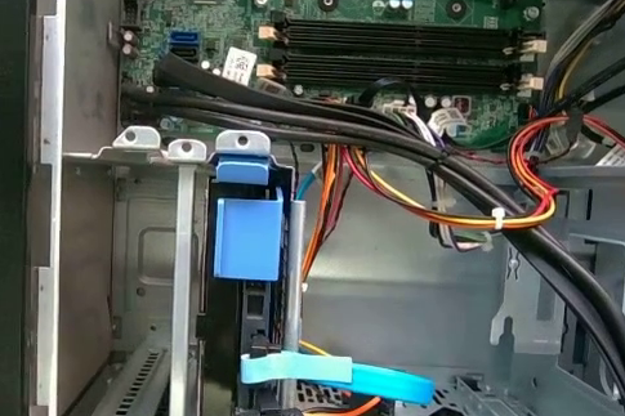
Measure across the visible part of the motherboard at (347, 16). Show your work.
Real size: about 24.2 cm
Endpoints: (123, 4), (540, 27)
Size in the image = sqrt((540 - 123)^2 + (27 - 4)^2) = 418 px
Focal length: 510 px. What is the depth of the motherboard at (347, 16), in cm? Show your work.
Depth = focal length * real size / size in the image = 510 * 24.2 / 418 = 29.5 cm
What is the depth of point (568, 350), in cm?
26.4
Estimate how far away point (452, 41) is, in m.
0.29
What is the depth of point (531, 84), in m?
0.28
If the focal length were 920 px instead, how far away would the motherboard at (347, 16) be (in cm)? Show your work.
Depth = focal length * real size / size in the image = 920 * 24.2 / 418 = 53.3 cm
